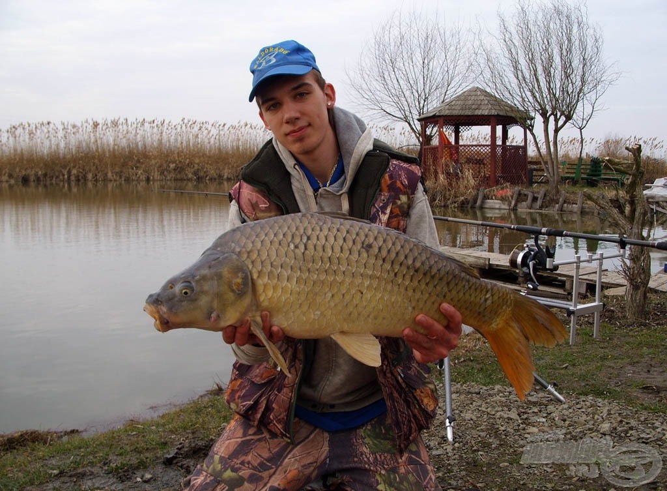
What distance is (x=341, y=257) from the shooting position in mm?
1438

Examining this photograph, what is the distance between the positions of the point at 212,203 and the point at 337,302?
14.0 metres

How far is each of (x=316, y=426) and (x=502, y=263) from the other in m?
5.97

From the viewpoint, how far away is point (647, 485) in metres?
2.13

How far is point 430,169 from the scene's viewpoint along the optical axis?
17.2m

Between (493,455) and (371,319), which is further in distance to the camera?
(493,455)

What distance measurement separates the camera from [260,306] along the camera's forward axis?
1430 mm

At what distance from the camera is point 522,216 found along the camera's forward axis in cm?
1441

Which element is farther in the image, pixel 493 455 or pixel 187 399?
pixel 187 399

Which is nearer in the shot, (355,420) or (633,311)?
(355,420)

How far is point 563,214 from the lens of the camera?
573 inches

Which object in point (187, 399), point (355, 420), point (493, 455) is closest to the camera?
point (355, 420)

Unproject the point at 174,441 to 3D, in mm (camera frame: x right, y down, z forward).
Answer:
(-712, 877, 2834)

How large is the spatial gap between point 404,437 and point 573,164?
1970cm

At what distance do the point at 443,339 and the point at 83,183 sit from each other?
63.2ft

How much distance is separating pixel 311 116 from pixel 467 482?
1442 millimetres

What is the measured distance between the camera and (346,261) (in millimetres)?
1438

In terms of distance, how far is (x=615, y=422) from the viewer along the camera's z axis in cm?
267

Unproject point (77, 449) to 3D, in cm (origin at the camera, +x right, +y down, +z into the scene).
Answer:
(-116, 92, 287)

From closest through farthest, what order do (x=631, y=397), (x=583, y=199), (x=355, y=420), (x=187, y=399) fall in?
(x=355, y=420), (x=631, y=397), (x=187, y=399), (x=583, y=199)

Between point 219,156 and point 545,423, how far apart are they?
56.7 feet

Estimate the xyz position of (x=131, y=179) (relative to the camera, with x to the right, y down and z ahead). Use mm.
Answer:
(-6110, -1994, 19203)

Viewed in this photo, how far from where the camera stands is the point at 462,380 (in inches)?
138
